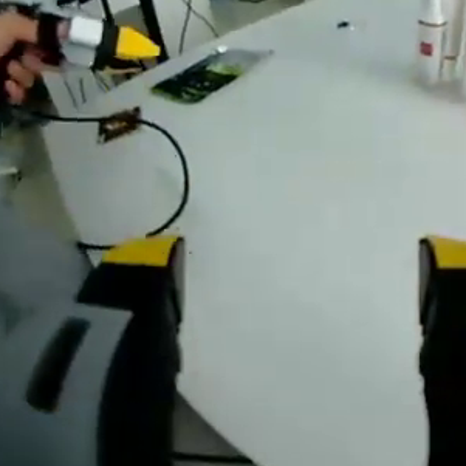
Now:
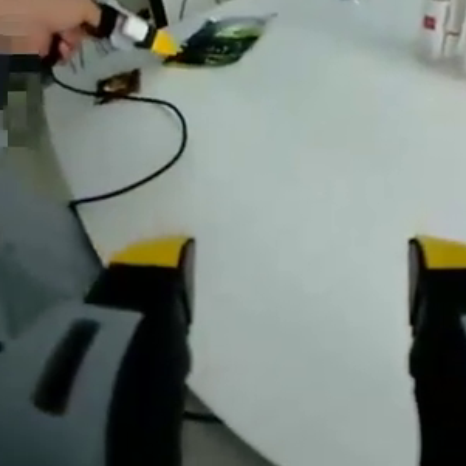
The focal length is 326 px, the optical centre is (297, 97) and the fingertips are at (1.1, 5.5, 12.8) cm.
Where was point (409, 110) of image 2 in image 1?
[408, 136]
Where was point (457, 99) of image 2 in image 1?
[455, 120]
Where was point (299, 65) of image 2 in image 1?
[298, 97]
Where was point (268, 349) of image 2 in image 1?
[272, 364]
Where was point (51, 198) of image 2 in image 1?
[57, 236]
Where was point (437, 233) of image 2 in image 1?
[446, 235]
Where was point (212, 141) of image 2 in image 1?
[211, 170]
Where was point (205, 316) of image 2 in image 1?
[200, 324]
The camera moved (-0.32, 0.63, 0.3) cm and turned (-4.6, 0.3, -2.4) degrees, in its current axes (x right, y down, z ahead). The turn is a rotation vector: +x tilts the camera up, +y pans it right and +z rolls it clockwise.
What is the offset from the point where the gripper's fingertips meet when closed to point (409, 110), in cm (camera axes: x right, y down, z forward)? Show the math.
In image 1: (408, 136)
Lens distortion: small
Without the rotation = (408, 136) rotated by (4.6, -0.3, 2.4) degrees = (404, 114)
Parallax in x = 404 - 409 = -5 px, too small to triangulate
Depth by eye ≈ 28.7 cm
Right of the camera ≈ 10.3 cm
Down from the camera ≈ 1.2 cm
Offset = (right, down, depth) - fingertips = (10.3, 1.2, 28.7) - (1.1, 5.5, 12.8) = (9.2, -4.3, 15.9) cm
Is that point where the fingertips would close? no
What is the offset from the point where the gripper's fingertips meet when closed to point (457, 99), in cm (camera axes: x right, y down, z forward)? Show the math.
In image 1: (455, 120)
Lens distortion: too large to triangulate
Depth by eye ≈ 29.5 cm
Right of the camera ≈ 15.8 cm
Down from the camera ≈ 0.3 cm
Offset = (right, down, depth) - fingertips = (15.8, 0.3, 29.5) - (1.1, 5.5, 12.8) = (14.7, -5.2, 16.7) cm
Is that point where the fingertips would close? no
